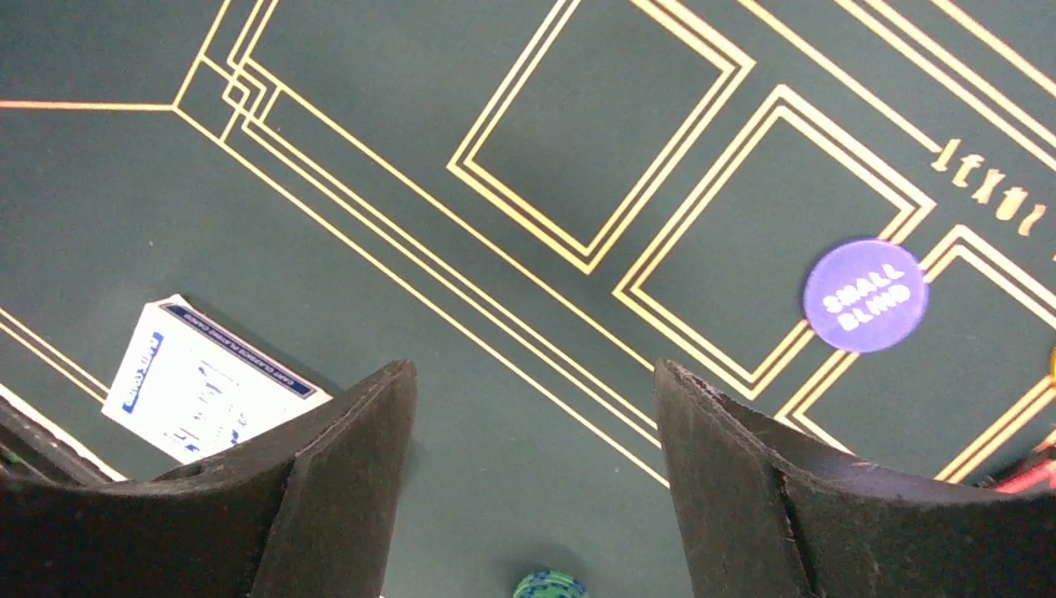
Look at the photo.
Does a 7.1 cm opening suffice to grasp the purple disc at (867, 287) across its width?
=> yes
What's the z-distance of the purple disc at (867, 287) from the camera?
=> Estimated at 222 mm.
